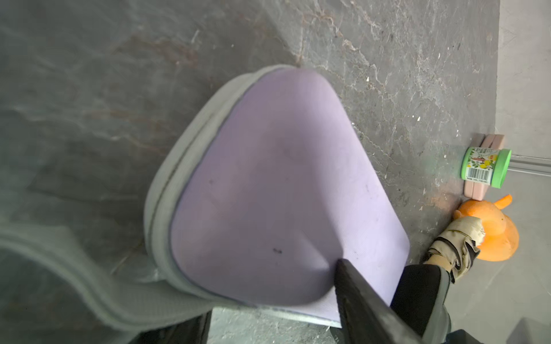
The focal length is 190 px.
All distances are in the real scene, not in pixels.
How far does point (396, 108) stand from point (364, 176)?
0.370 ft

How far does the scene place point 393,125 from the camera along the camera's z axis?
0.18 m

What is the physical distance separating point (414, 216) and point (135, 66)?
32.3 cm

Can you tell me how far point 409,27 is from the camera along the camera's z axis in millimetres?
163

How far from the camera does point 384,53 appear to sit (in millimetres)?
149

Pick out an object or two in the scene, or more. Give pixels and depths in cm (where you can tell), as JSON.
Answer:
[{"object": "cream umbrella", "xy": [456, 244], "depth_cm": 32.1}, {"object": "lilac shell", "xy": [268, 184]}]

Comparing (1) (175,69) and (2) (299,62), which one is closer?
(1) (175,69)

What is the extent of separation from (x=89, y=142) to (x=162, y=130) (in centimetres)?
2.1

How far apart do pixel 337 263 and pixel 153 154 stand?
8.9 centimetres

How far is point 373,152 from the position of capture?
0.17 metres

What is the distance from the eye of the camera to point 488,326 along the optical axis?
52.7 centimetres

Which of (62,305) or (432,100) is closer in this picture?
(62,305)

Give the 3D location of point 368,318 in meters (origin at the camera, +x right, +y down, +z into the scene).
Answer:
(0.030, 0.046, 0.062)

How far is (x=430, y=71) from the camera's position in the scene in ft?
0.67

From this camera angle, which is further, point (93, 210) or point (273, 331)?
point (273, 331)

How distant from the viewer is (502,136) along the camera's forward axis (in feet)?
1.44

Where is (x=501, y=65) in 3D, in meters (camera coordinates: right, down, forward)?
(0.473, -0.192, 0.400)

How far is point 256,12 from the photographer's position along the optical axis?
0.282 feet
